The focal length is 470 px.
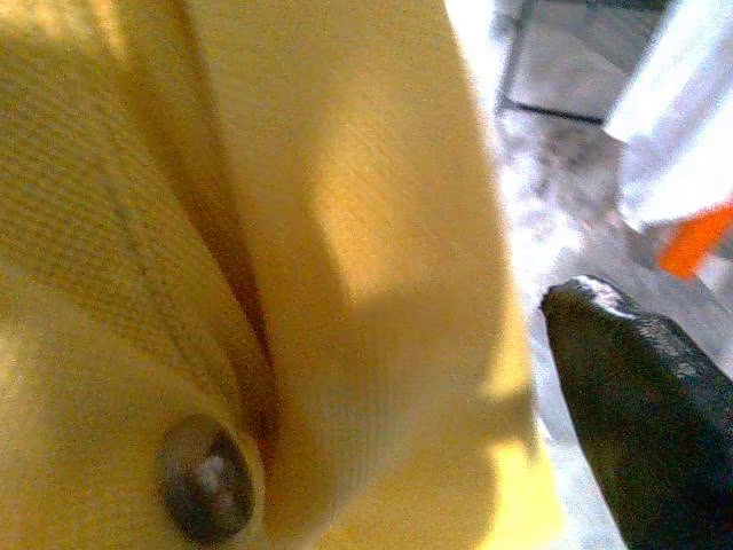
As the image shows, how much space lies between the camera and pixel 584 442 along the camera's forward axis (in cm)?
8.6

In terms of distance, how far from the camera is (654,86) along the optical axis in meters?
0.665

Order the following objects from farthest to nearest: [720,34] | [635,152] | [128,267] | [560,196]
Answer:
[560,196] > [635,152] > [720,34] > [128,267]

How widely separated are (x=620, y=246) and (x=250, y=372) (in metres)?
1.005

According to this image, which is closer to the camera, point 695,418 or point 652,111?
point 695,418

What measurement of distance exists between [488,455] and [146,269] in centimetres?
7.1

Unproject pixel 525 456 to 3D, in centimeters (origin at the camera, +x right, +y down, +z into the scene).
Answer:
(3.3, 3.8, 9.5)

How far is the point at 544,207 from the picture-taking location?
38.52 inches

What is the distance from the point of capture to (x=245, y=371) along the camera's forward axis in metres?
0.063

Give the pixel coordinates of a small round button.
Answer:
(206, 479)

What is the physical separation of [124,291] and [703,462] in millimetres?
75

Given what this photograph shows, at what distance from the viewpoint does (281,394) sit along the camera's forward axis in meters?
0.065

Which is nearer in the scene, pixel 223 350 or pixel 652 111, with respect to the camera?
pixel 223 350

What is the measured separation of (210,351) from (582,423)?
6.9 centimetres

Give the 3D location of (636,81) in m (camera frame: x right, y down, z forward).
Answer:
(0.402, -0.281, 0.681)

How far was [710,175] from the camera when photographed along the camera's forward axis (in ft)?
2.065

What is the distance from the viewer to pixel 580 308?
8.7cm

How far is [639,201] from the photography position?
2.313 ft
